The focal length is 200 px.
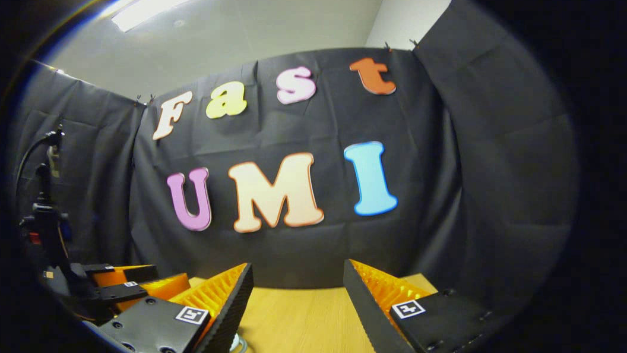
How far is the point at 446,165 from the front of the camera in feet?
2.50

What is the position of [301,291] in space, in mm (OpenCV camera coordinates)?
(-39, 557, 678)

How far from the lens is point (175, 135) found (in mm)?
836

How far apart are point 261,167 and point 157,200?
62.8cm

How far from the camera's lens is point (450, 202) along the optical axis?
29.39 inches

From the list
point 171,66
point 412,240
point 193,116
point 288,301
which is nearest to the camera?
point 288,301

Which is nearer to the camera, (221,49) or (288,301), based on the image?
(288,301)

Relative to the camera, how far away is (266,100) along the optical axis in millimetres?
874

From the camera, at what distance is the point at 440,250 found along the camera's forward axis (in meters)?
0.71

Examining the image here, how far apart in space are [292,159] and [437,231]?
783 millimetres

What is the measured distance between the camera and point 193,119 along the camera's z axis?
0.86 metres

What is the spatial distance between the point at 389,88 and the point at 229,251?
1.20 m

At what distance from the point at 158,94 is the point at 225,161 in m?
2.86

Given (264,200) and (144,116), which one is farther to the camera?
(144,116)

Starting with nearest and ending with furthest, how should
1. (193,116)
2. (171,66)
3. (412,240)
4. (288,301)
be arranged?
(288,301) → (412,240) → (193,116) → (171,66)

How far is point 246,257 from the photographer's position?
2.366 feet

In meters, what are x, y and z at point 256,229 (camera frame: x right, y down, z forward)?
(-0.235, 0.248, 0.736)

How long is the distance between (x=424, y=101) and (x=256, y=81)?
925mm

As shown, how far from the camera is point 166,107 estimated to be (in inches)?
35.99

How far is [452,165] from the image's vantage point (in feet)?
2.49

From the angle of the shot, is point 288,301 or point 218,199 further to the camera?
point 218,199

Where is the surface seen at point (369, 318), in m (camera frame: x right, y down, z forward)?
(0.035, 0.091, 0.076)

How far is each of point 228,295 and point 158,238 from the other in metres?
1.05
